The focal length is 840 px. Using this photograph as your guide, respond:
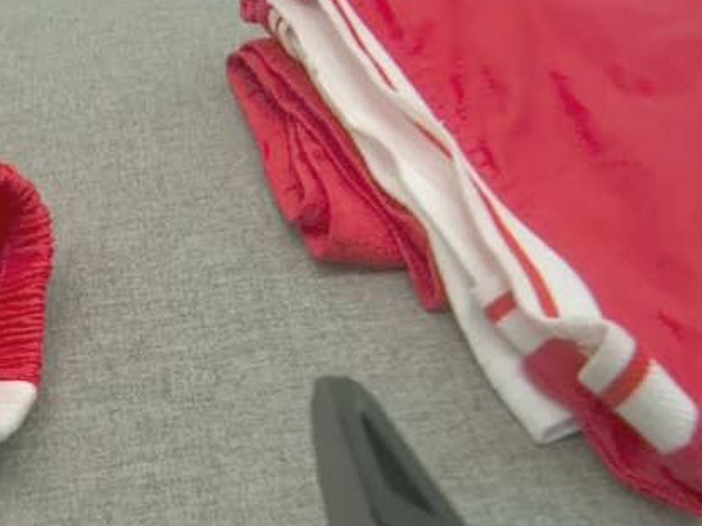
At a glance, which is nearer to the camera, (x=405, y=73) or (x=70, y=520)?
(x=70, y=520)

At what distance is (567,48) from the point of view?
0.24 meters

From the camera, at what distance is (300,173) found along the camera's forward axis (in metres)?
0.20

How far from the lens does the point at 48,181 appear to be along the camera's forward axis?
21.5 centimetres

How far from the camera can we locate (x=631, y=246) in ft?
0.62

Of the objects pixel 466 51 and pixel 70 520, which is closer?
pixel 70 520

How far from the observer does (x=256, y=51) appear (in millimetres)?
242

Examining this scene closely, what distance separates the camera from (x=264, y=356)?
17.5 centimetres

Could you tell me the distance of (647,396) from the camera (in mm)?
145

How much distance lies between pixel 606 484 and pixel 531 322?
0.103 feet

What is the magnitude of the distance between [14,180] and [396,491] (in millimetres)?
109

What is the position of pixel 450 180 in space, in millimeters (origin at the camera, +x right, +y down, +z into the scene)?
(20, -17, 195)

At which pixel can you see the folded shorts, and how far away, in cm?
[658,158], 20.5 cm

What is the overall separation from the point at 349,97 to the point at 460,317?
63 millimetres

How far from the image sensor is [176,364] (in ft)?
0.56

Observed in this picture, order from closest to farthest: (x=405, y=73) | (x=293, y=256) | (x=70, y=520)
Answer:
(x=70, y=520) → (x=293, y=256) → (x=405, y=73)

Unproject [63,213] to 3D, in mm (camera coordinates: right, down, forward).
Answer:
(-72, -13, 204)

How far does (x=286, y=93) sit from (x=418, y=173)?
54mm
